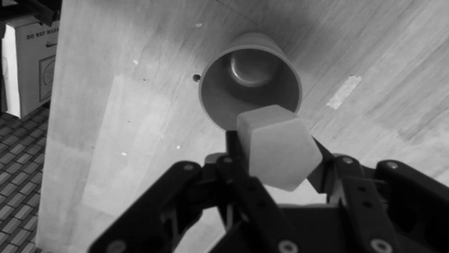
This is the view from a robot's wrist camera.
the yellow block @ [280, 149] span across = 1.4 inches
